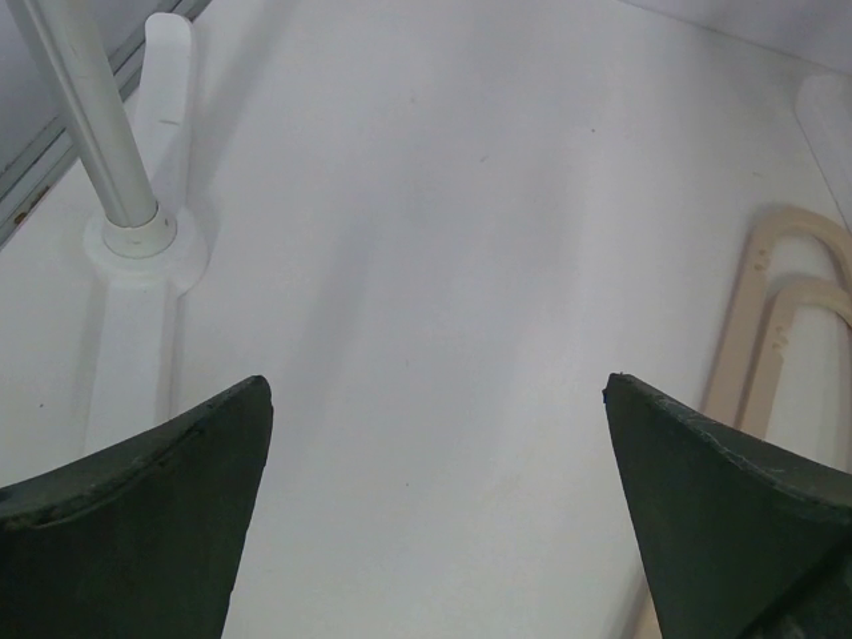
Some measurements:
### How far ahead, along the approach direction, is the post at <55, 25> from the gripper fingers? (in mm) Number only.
120

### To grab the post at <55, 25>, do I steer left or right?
left

